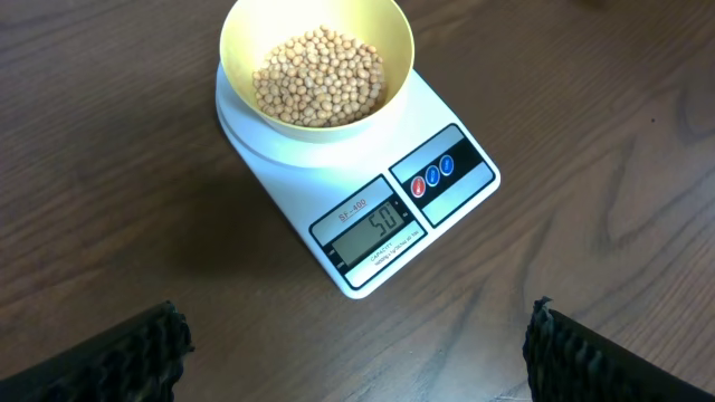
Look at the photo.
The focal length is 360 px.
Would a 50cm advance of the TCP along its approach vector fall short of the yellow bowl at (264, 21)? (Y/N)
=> N
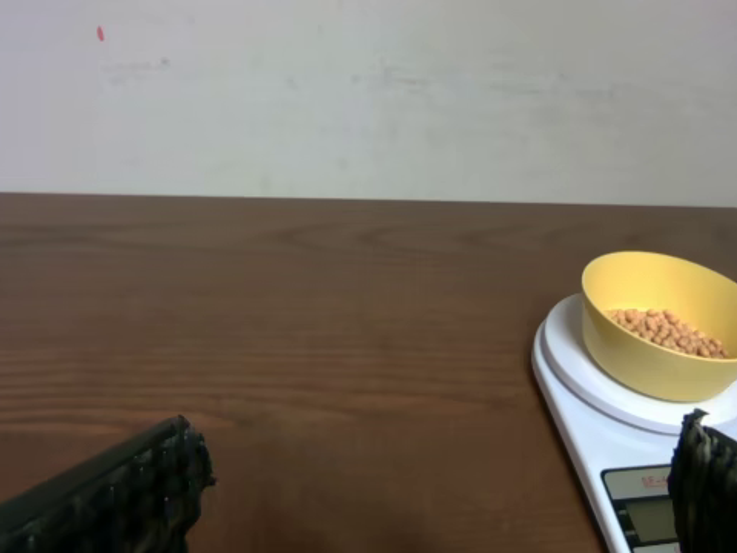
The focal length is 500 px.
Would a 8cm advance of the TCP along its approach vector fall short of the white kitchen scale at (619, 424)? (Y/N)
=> Y
